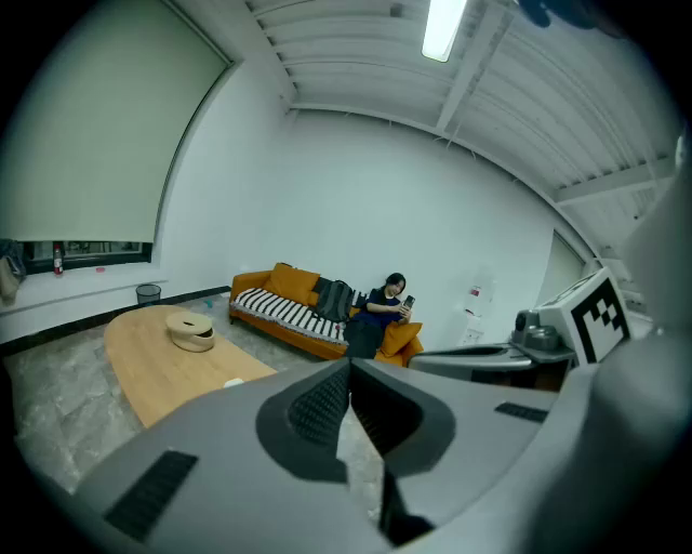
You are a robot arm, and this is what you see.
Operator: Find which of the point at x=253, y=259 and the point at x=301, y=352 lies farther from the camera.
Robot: the point at x=253, y=259
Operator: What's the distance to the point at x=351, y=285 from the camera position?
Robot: about 1.76 m
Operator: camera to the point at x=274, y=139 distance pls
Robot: about 1.68 m
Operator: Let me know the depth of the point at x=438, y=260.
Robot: about 1.61 m
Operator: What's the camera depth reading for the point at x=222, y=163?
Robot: about 1.21 m
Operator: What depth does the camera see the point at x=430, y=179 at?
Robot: about 1.52 m
